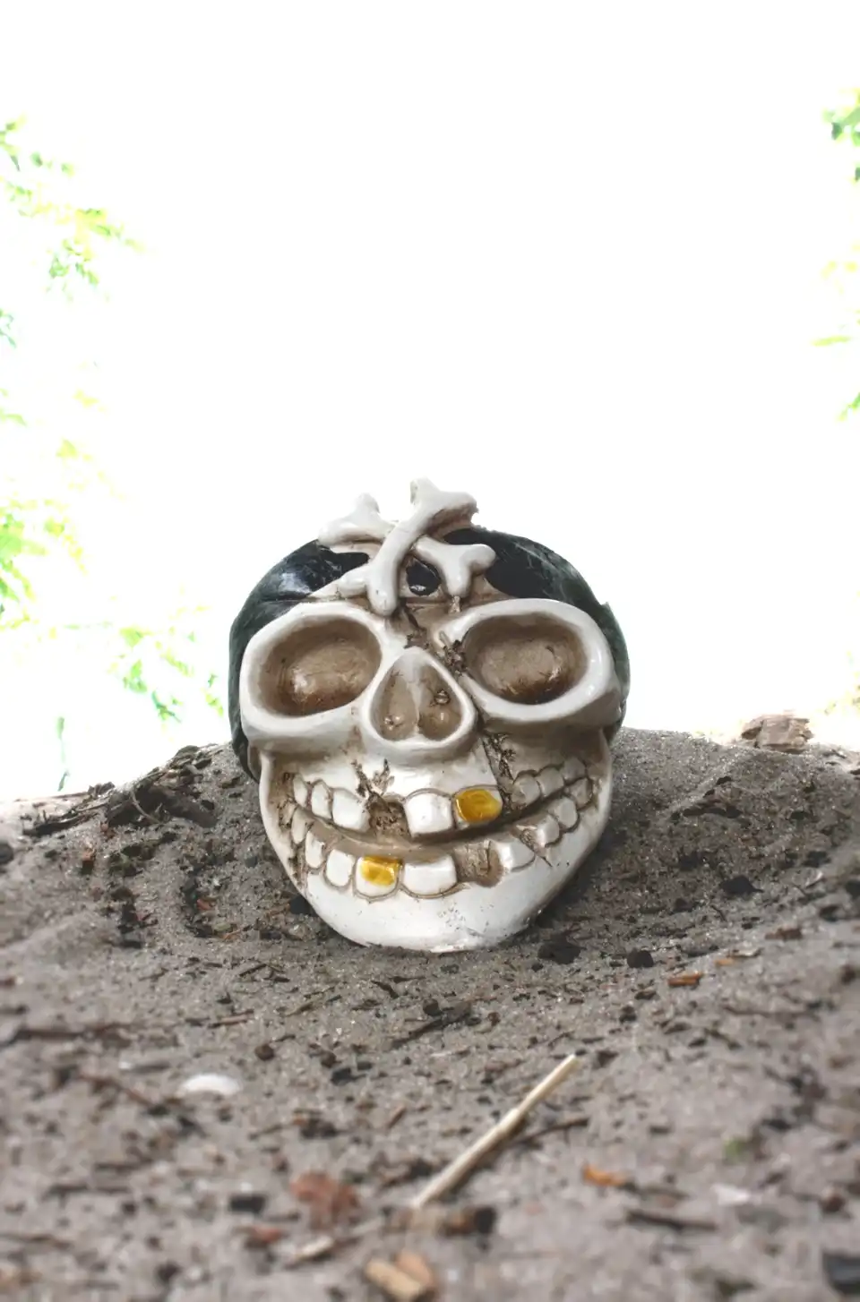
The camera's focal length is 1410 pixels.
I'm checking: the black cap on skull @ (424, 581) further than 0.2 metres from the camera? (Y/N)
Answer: Y.
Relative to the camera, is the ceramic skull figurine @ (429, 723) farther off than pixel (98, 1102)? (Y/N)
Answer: Y.
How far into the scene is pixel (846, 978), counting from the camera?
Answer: The range from the camera to pixel (846, 978) is 23.9 centimetres.
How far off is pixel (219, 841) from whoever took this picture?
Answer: Pixel (219, 841) lies at roughly 38.0 centimetres from the camera.
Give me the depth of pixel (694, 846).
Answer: Relative to the camera, pixel (694, 846) sits at a depth of 35.6 centimetres.
